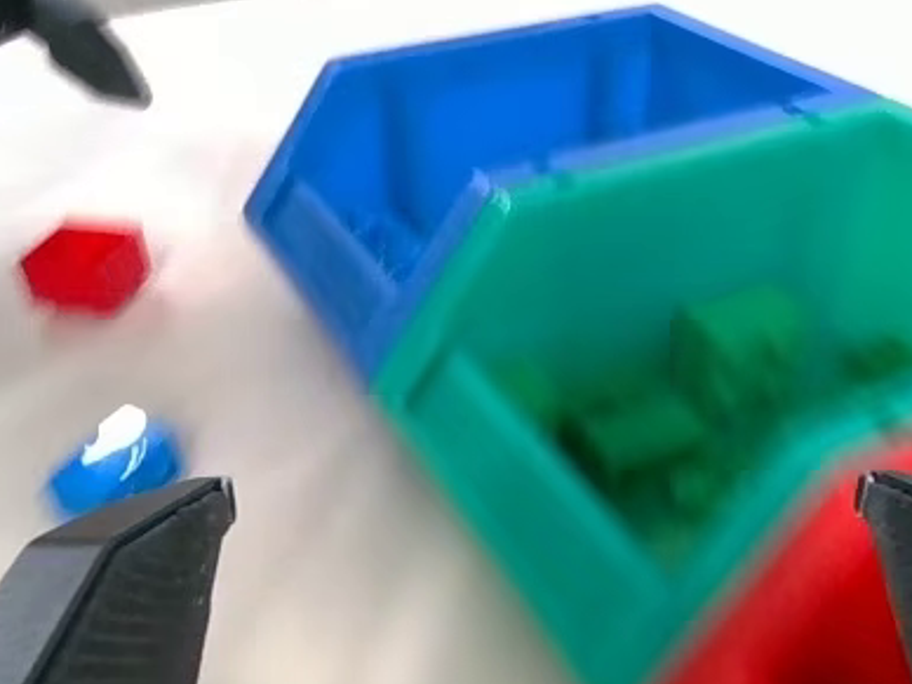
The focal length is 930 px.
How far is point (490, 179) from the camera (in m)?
0.229
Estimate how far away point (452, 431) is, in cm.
23.6
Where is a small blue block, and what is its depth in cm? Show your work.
Pixel: (118, 459)
Opposite edges: (49, 481), (174, 434)
Apparent size = √((174 - 49)² + (481 - 434)²) = 134 px
Actual size ≈ 3.5 cm
Depth = focal length × actual size / apparent size = 930 × 3.5 / 134 = 24.3 cm
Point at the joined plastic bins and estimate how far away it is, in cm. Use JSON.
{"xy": [544, 553], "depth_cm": 20.6}
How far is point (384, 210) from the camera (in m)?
0.339
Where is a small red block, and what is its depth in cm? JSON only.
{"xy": [85, 264], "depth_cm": 32.6}
